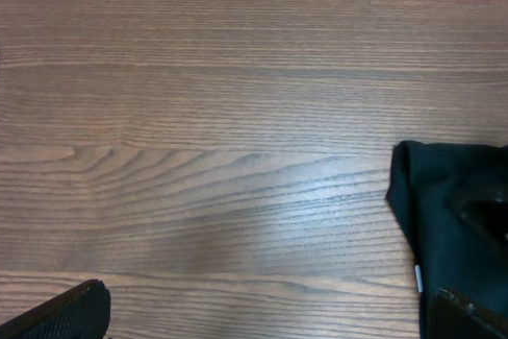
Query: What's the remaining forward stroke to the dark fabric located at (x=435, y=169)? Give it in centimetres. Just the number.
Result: 22.5
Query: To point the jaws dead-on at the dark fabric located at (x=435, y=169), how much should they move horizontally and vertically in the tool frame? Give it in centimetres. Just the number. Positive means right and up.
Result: [15.7, -6.1]
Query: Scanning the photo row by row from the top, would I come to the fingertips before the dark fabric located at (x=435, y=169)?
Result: no
